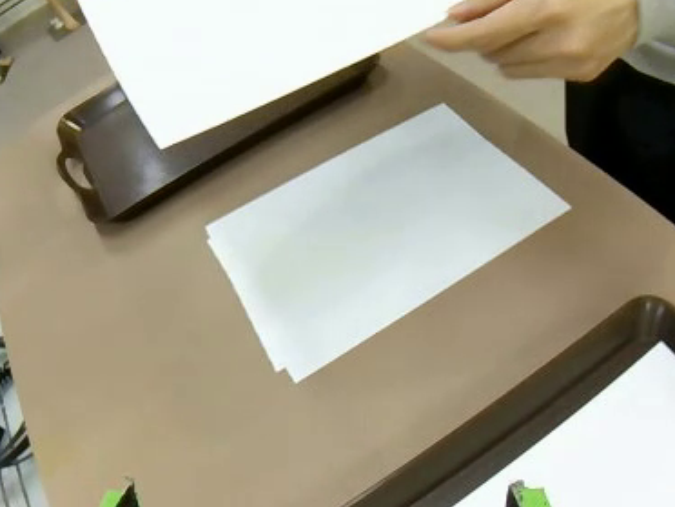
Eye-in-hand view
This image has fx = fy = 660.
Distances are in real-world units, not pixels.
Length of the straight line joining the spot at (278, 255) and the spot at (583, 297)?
286 millimetres
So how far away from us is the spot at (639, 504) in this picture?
392 millimetres
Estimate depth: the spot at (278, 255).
630 millimetres
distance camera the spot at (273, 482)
478 millimetres
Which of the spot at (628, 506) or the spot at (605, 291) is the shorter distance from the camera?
the spot at (628, 506)
